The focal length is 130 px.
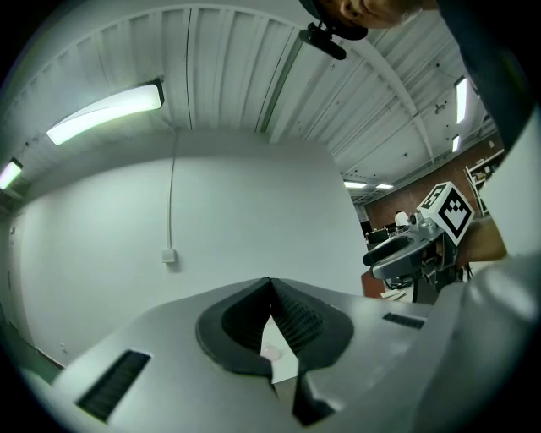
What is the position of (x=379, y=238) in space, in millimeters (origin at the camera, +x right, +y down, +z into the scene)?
(2756, 542, 2621)

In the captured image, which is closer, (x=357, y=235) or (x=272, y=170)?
(x=272, y=170)

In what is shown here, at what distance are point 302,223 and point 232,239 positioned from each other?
611 millimetres

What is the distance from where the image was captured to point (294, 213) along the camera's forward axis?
1126 mm

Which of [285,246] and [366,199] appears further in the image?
[366,199]

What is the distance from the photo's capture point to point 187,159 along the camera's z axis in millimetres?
932

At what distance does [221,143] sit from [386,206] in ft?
19.79

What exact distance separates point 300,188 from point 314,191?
0.599 ft

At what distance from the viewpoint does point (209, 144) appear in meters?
1.05

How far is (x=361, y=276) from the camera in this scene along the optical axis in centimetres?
119.8

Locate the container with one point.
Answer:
(271, 350)

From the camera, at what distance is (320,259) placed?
1077mm

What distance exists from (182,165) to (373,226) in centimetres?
636.8

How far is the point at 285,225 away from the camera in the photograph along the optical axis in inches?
41.68

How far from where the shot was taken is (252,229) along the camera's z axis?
0.95 metres

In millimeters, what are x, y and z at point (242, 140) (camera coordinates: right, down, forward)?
(-294, -787, 1193)

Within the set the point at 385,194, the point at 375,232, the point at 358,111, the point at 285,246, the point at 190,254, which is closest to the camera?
the point at 190,254

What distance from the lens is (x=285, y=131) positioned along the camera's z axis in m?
1.41
